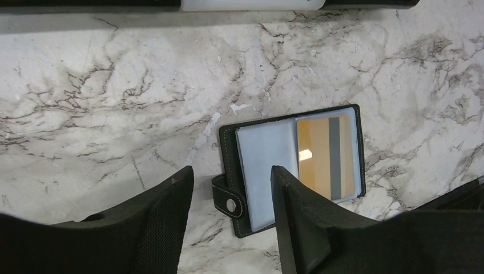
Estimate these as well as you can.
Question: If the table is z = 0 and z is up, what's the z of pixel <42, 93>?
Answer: 0.0 in

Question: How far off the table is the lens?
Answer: 8.2 in

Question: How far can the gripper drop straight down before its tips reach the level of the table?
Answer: 2.7 in

